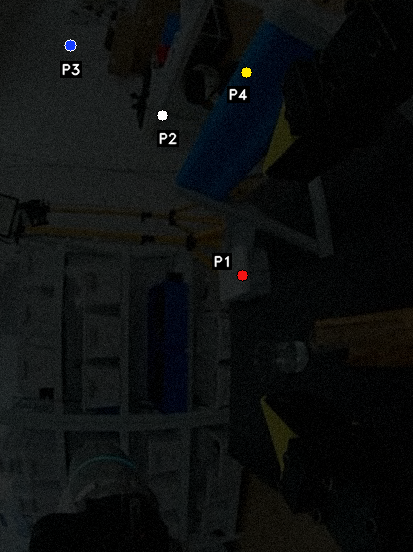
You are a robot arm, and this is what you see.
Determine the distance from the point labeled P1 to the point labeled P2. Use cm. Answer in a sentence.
From the point labeled P1 to the point labeled P2 it is 195.3 cm.
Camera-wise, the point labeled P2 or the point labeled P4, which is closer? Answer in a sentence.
Looking at the point labeled P2 and the point labeled P4, the camera sits closer to the point labeled P4.
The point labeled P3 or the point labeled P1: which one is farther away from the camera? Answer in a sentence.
Of the point labeled P3 and the point labeled P1, the more distant from the viewpoint is the point labeled P3.
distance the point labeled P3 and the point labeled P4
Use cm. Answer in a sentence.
A straight line from the point labeled P3 to the point labeled P4 would be 395.1 cm long.
